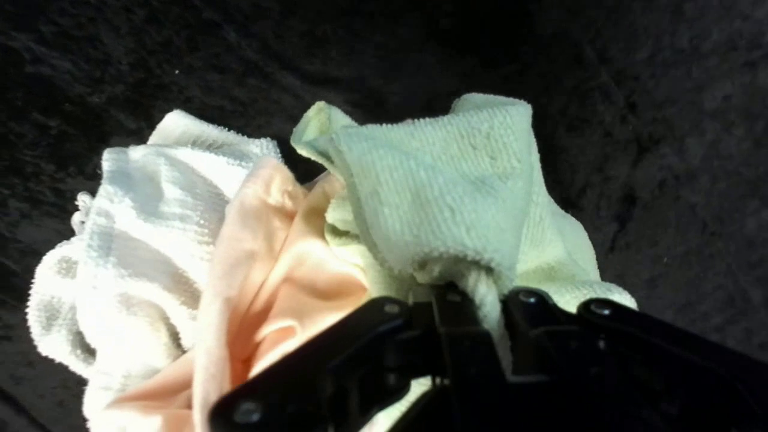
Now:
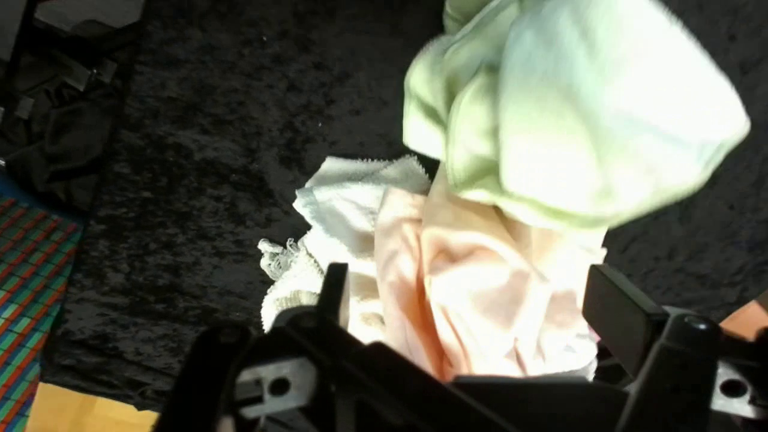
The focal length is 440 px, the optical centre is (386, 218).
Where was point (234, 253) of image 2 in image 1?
[49, 203]
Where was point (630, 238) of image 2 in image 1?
hidden
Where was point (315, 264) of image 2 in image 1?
[127, 235]
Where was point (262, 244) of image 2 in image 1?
[80, 198]
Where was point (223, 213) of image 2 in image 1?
[45, 149]
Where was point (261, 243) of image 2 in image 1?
[80, 197]
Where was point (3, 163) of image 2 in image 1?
out of view
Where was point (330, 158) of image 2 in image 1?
[179, 112]
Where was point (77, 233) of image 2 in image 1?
out of view
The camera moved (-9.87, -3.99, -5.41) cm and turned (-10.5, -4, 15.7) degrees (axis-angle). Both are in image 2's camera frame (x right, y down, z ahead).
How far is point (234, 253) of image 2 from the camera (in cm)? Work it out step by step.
Match in image 1: (49, 203)
Lens distortion: small
Corrected for the turn = (49, 203) rotated by (10.5, 4, -15.7) degrees = (91, 209)
Shift in x = 91 − 234 = -143 px
Pixels from centre = 91 − 386 = -295 px
Depth = (focal length × move right − pixels from centre × move ahead) ÷ shift = (440 × (-9.87) − (-295) × (-5.41)) ÷ (-143) = (-4342.8 − 1595.95) ÷ (-143) = -5938.75 ÷ (-143) = 41.5 cm
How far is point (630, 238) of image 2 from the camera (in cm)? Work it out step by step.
Match in image 1: hidden, so can't triangulate
Depth ≈ 40.7 cm
